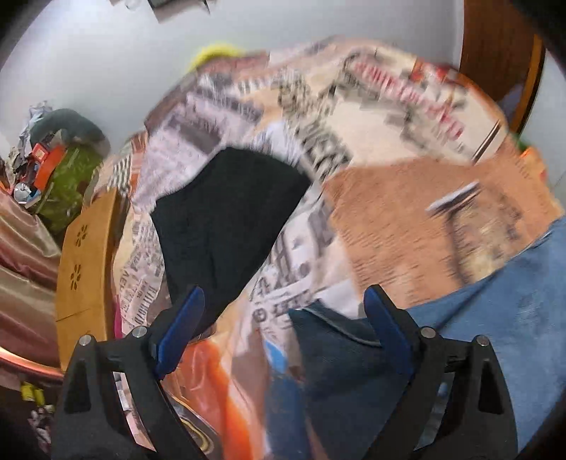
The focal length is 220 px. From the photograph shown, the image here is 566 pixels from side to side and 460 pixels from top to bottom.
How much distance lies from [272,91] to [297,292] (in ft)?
1.273

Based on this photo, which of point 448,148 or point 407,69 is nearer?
point 448,148

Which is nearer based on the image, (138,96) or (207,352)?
(207,352)

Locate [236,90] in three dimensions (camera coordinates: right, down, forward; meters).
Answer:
(-0.100, -0.295, 0.385)

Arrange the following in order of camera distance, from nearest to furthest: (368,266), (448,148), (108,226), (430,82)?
(368,266)
(448,148)
(430,82)
(108,226)

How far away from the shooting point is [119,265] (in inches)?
11.55

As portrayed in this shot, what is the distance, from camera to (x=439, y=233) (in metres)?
0.156

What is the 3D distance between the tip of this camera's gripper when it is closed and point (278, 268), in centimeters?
7.9

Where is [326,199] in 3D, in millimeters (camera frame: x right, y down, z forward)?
(41, -29, 201)

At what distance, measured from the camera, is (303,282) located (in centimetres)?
18.6

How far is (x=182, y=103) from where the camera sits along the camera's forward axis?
1.345 feet

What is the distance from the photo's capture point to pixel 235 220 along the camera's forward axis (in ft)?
0.872

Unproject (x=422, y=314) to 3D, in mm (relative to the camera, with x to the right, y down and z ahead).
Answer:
(101, 62, 125)

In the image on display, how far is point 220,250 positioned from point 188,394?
194 mm

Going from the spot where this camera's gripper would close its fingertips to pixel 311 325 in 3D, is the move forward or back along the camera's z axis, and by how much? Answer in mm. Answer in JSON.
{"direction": "forward", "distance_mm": 21}

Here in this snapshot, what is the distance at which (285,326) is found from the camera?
0.172m

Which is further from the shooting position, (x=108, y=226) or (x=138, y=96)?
(x=138, y=96)

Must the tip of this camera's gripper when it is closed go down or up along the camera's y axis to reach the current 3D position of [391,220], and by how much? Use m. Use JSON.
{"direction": "up", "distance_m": 0.042}

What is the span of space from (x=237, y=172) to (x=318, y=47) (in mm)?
419

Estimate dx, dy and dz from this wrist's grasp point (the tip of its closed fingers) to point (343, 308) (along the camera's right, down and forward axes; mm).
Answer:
(44, 22, 16)

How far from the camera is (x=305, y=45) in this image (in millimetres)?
425

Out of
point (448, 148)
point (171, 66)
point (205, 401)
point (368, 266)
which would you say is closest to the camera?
point (368, 266)

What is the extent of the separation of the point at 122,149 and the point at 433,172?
958 mm

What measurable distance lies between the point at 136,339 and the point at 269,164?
0.740 feet

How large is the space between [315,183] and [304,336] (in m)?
0.150

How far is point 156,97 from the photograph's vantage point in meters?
0.969

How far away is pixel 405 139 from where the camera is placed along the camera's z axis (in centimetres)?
21.5
